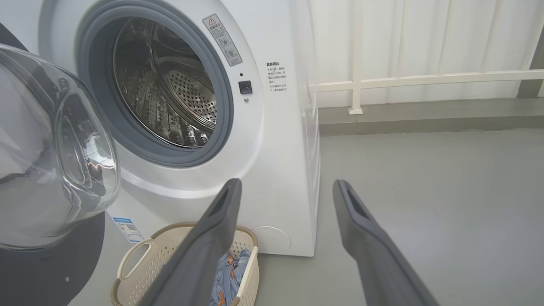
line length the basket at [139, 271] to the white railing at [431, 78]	1296 millimeters
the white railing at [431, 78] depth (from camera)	1027 millimeters
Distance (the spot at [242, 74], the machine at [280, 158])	163 millimeters
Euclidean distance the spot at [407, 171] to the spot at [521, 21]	816 millimeters
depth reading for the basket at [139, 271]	522 millimeters
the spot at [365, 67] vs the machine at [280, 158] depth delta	675 millimeters
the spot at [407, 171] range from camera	831 millimeters
